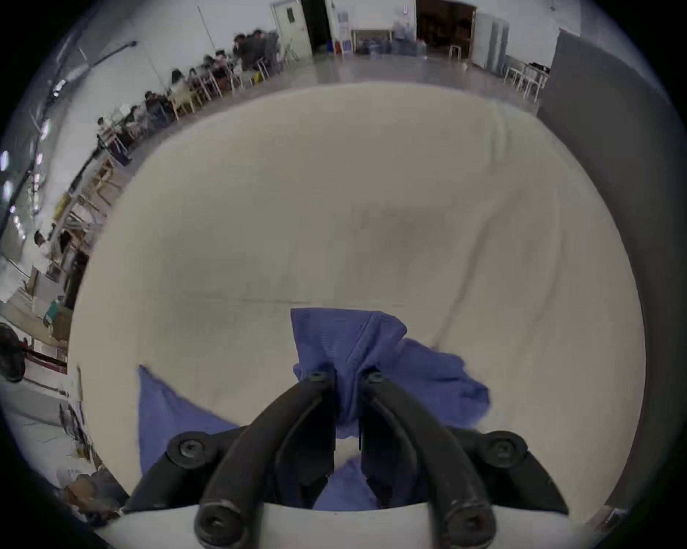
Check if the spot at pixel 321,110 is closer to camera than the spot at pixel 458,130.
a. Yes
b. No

b

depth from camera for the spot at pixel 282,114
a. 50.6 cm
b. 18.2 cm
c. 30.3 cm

a

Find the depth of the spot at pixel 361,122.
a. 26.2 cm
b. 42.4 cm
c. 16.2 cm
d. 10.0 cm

b

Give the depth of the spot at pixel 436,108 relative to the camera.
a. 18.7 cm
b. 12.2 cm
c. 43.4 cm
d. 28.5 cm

c

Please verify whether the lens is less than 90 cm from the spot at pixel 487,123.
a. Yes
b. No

a

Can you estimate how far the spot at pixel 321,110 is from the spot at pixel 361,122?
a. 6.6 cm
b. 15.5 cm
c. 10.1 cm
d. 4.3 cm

b

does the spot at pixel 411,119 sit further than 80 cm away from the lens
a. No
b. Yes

a

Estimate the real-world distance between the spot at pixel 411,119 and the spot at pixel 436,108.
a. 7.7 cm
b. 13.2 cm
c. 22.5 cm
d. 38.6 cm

b

